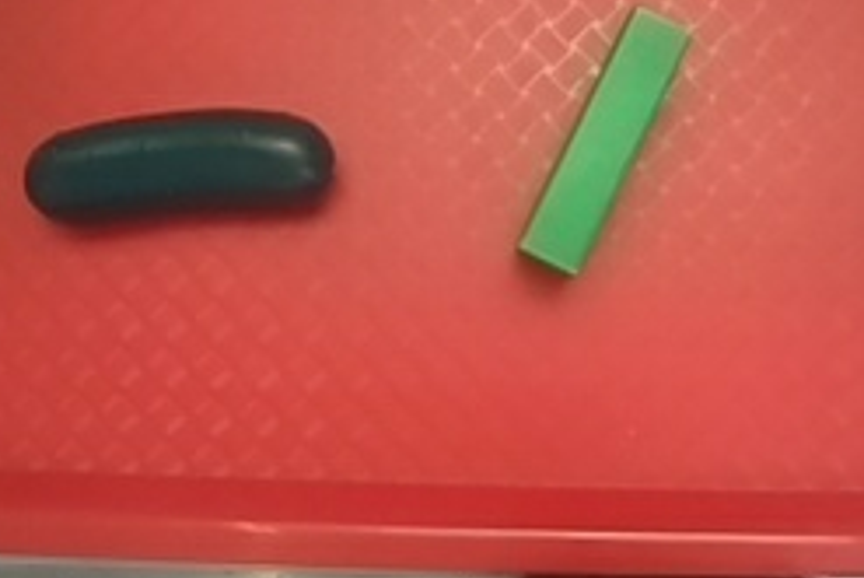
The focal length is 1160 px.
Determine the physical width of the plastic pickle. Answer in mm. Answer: My estimate is 23 mm.
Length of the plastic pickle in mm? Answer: My estimate is 69 mm.
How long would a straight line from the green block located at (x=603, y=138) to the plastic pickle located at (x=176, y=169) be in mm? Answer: Looks like 96 mm.
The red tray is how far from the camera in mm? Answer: Roughly 273 mm from the viewpoint.
